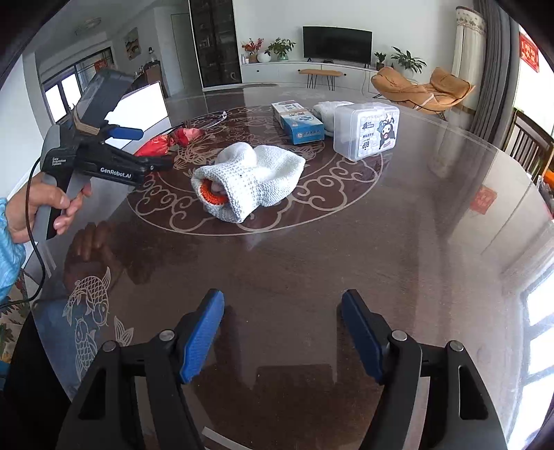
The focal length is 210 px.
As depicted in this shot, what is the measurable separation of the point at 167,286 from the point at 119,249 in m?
0.080

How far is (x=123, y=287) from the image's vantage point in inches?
5.35

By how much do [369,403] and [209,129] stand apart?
393mm

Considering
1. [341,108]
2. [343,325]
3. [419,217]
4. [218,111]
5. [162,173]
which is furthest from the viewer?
[218,111]

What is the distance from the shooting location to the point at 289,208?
0.178 m

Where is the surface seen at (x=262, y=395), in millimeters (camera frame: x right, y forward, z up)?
(-9, 92, -85)

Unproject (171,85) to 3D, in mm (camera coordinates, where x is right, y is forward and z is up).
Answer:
(-2246, 3158, 3156)

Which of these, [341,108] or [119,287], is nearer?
[119,287]

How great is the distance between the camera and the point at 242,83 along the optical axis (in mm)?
2540

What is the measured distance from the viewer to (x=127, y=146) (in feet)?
1.099

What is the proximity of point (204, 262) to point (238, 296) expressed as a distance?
3.9cm

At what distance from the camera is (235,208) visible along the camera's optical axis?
0.472ft

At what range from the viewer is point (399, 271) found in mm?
133

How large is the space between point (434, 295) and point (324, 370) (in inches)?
3.64

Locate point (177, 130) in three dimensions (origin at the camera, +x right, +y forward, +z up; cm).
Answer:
(-15.0, 25.8, 15.7)

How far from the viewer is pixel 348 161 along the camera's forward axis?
0.725ft

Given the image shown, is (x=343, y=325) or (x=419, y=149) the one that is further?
(x=419, y=149)

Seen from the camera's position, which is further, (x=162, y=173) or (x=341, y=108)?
(x=162, y=173)

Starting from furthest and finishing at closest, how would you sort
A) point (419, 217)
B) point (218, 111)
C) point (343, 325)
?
1. point (218, 111)
2. point (419, 217)
3. point (343, 325)

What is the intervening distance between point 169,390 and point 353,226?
0.515ft

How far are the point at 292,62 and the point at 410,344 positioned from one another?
3061mm

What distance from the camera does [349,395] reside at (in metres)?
0.088

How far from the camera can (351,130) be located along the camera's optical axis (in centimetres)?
19.1
